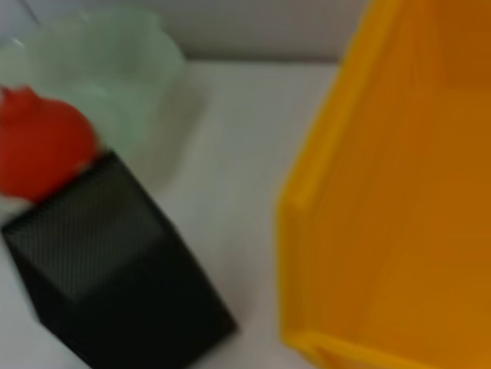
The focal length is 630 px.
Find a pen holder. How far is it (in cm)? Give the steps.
Location: (115, 286)
Opposite edges: (49, 330), (179, 237)
Apparent span = √((179 − 49)² + (330 − 237)²) = 160 px
True span ≈ 7.0 cm
Distance from the camera = focal length × true span ÷ apparent span = 630 × 7.0 ÷ 160 = 27.6 cm
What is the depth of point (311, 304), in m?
0.27
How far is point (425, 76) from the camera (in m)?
0.36
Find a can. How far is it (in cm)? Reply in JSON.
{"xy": [409, 213], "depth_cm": 36.1}
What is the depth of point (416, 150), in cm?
36.8
